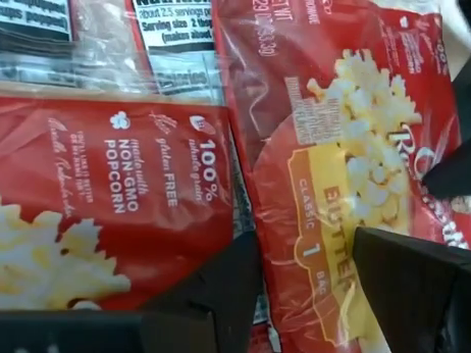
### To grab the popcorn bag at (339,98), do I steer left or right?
right

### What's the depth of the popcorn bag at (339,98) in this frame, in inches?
4.3

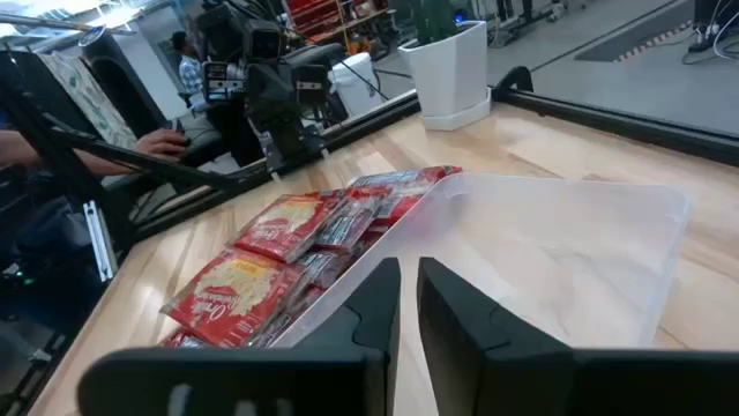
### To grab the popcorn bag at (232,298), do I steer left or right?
left

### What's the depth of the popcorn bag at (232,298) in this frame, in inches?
14.3

